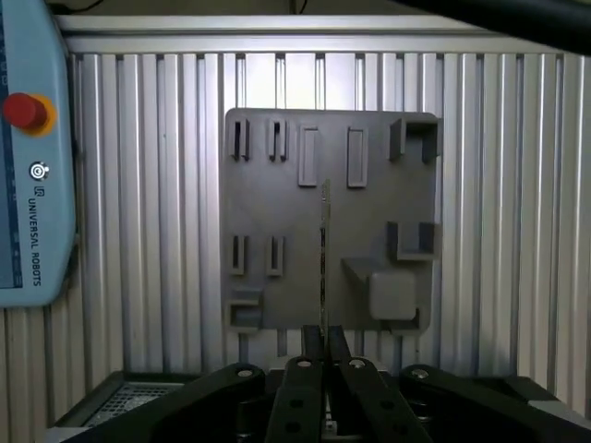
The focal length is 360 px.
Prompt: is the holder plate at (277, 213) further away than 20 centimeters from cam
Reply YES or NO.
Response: YES

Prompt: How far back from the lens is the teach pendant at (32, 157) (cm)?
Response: 32.0

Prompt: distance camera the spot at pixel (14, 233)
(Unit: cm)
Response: 32.4

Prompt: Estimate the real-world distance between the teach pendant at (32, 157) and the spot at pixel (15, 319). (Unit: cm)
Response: 17.0

